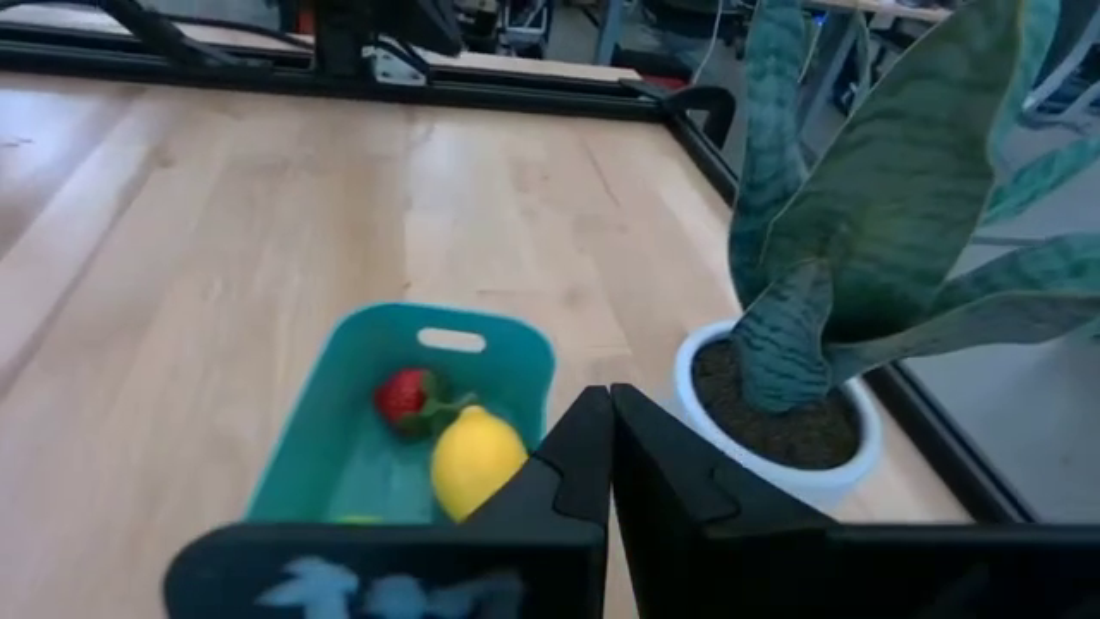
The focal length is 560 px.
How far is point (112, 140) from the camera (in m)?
0.446
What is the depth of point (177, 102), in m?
0.511
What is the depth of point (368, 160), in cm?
48.9
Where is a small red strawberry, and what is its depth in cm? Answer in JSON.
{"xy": [409, 404], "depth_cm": 26.8}
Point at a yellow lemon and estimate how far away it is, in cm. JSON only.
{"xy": [478, 456], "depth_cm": 23.6}
